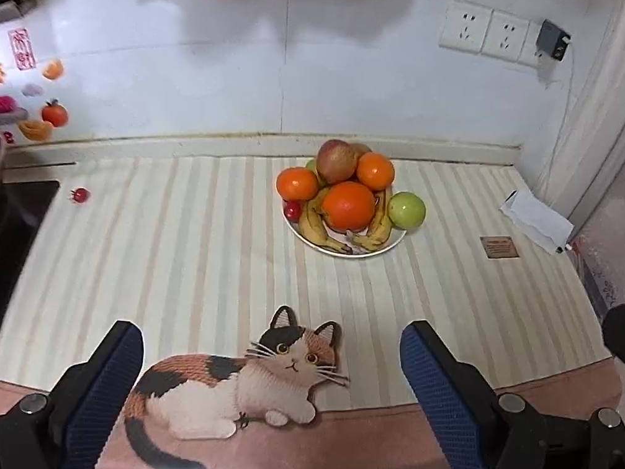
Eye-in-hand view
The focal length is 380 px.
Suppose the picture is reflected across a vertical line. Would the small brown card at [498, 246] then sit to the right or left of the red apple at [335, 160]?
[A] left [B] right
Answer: A
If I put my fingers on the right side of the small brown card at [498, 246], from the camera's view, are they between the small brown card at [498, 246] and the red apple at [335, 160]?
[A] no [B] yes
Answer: A
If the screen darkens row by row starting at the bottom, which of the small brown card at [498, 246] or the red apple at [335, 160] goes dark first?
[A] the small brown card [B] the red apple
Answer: A
